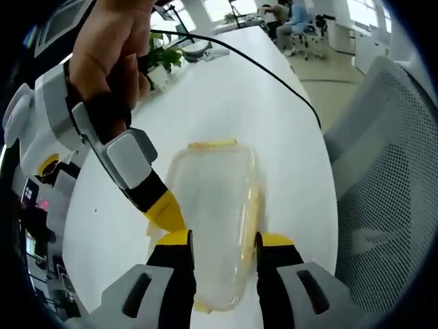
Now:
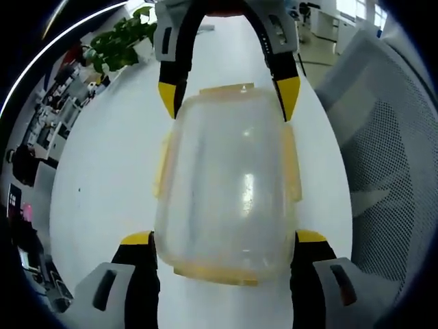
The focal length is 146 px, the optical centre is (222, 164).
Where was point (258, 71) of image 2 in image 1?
[264, 112]
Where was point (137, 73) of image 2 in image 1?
[153, 100]
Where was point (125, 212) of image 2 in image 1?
[133, 242]
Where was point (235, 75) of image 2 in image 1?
[240, 117]
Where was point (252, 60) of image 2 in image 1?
[260, 97]
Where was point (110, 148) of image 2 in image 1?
hidden
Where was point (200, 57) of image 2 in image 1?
[210, 90]
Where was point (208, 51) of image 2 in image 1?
[218, 82]
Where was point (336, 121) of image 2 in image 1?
[343, 171]
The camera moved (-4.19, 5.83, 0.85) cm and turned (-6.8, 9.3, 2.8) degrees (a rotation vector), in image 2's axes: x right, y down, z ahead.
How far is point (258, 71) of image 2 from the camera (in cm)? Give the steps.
Same point in image 1: (264, 112)
Lens distortion: too large to triangulate
Depth: about 25.6 cm
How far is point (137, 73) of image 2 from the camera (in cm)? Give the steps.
Same point in image 1: (153, 100)
Lens distortion: too large to triangulate
Depth: about 42.7 cm
